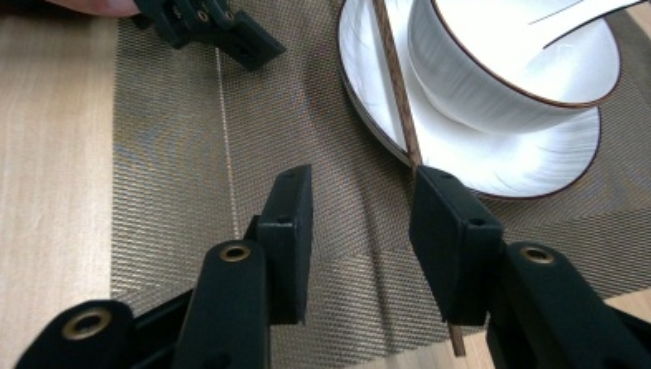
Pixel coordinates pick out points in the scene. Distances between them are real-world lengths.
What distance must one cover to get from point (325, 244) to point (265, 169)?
0.169ft

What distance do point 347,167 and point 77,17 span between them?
17.9 centimetres

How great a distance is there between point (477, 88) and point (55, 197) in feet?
0.665

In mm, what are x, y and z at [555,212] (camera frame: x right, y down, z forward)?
(150, 18, 232)

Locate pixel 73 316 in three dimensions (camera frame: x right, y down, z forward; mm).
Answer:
(-40, 21, 57)

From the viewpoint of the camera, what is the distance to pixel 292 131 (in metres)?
0.209

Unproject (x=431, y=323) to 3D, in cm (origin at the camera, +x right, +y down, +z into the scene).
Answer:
(5.4, 7.1, 18.3)

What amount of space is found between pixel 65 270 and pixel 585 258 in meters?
0.283

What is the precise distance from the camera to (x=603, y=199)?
247mm

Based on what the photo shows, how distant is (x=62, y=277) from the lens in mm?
153

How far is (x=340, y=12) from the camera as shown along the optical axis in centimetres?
20.6

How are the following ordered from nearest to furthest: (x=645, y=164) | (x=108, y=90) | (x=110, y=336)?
(x=110, y=336), (x=108, y=90), (x=645, y=164)

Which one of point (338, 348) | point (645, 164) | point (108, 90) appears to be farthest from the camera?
point (645, 164)

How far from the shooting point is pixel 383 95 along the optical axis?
20.3cm

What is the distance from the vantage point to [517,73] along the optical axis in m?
0.209

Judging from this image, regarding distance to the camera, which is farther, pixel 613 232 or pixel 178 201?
pixel 613 232

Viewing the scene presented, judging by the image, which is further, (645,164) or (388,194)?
(645,164)

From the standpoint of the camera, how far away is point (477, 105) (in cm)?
17.6

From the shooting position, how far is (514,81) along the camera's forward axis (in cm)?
20.8

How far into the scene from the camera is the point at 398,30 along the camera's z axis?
0.236 m

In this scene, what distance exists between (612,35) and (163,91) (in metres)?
0.250

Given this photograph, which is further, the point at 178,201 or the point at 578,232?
the point at 578,232

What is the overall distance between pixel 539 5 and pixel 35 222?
0.288 metres
